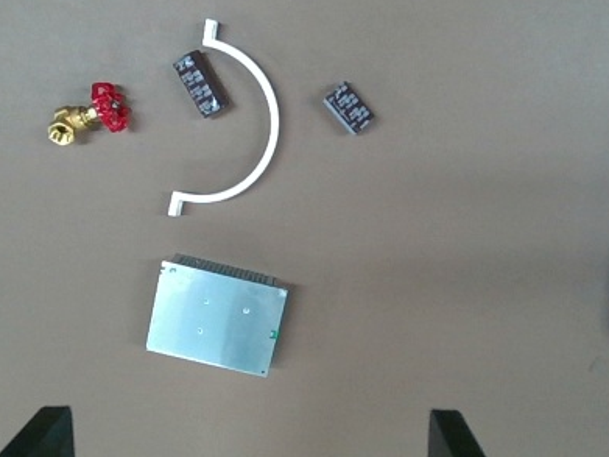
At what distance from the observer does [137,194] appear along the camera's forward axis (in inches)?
24.76

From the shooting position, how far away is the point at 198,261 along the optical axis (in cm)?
64.2

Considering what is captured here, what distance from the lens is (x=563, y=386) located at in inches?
26.49

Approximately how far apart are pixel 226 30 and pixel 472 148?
27.6cm

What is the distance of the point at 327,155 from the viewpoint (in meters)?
0.621

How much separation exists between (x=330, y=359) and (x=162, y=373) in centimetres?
18.7

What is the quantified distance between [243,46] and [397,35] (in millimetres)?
154

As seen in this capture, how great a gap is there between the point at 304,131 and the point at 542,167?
248 mm

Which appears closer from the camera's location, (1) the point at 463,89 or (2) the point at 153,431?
(1) the point at 463,89

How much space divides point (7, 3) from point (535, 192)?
1.871ft

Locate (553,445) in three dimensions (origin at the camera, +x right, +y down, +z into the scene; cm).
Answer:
(28.0, 24.3, 68.7)

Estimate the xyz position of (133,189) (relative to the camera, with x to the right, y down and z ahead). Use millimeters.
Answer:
(-180, -41, 628)

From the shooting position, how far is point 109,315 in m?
0.656

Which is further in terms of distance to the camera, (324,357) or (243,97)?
(324,357)

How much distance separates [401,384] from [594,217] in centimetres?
27.0

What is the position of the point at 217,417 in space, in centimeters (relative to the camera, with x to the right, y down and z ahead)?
(-9.8, 21.1, 68.0)

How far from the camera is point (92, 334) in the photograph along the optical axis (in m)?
0.660

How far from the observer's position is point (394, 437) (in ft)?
2.247

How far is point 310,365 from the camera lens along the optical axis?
667mm

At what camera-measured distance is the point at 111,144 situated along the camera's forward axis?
0.618 meters

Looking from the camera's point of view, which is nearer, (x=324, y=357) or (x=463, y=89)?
(x=463, y=89)
